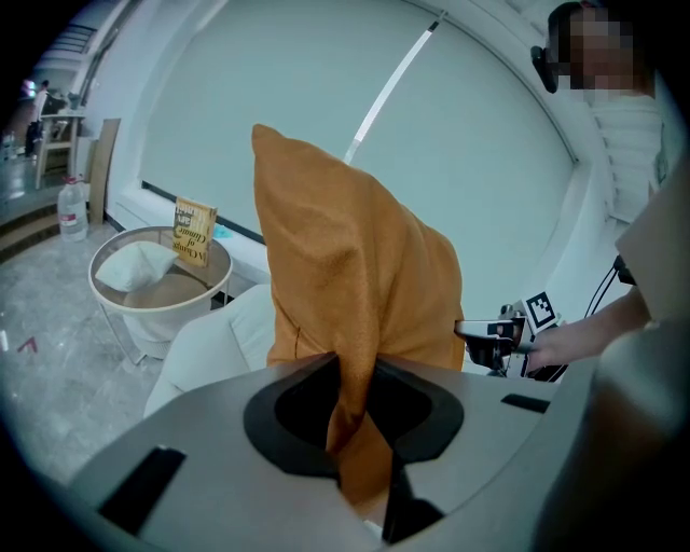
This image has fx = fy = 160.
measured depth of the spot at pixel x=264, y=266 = 835 mm
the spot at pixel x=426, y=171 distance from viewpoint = 759 mm
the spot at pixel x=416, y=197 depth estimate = 826 mm
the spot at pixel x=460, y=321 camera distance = 249 mm
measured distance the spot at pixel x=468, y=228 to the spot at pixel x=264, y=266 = 1259 mm
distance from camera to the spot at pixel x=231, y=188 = 806 mm
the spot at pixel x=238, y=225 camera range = 923 mm
